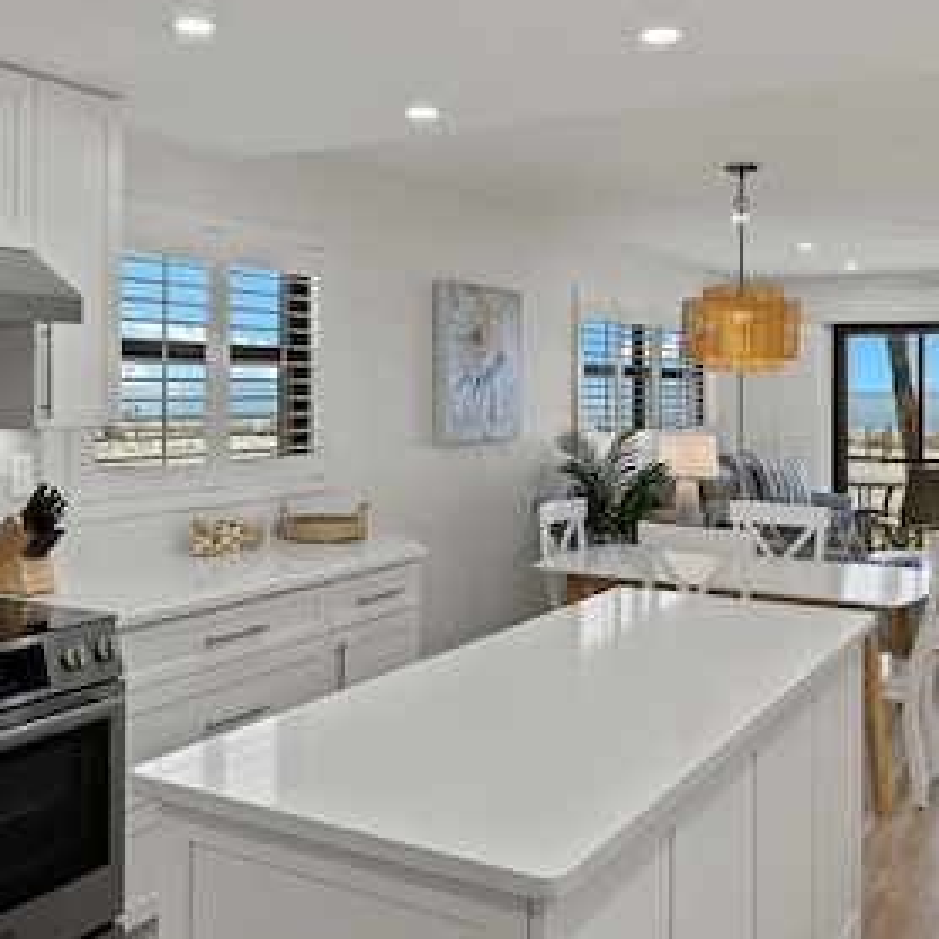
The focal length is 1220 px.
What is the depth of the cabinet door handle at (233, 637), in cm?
348.9
